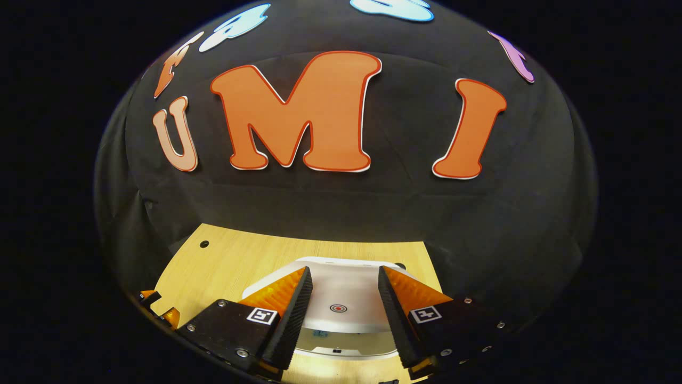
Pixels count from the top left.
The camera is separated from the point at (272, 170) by 37.7 cm.
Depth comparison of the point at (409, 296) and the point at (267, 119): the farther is the point at (267, 119).
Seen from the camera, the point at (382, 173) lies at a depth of 36.5 cm.
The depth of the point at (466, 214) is 44.1 cm.
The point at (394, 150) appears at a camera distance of 32.4 cm.
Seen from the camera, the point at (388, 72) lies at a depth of 21.4 cm.
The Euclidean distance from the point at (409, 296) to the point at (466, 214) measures 49.9 cm.
